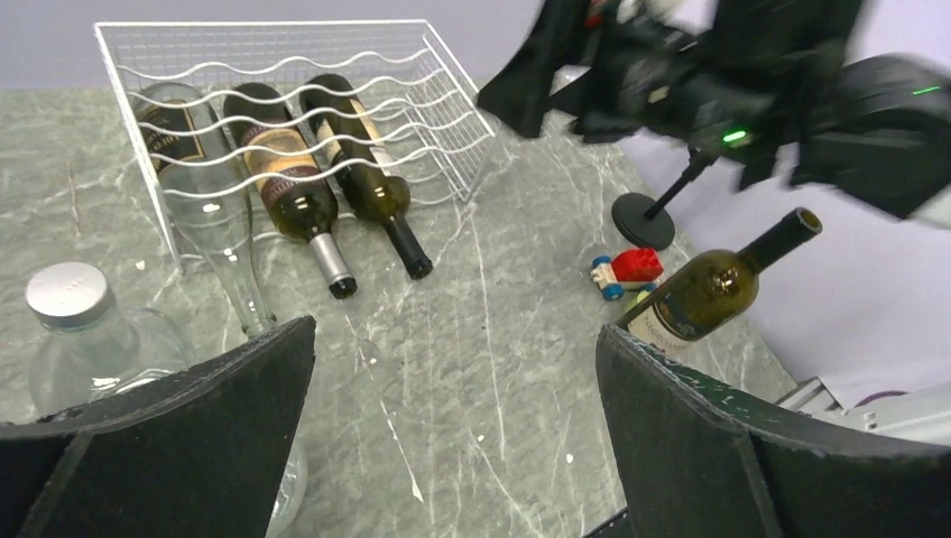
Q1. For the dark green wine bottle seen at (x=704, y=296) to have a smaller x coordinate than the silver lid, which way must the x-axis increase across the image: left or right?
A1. left

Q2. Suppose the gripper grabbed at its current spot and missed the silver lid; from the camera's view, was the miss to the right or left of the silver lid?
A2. right

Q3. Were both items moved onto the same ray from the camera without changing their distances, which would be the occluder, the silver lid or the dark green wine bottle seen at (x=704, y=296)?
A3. the silver lid

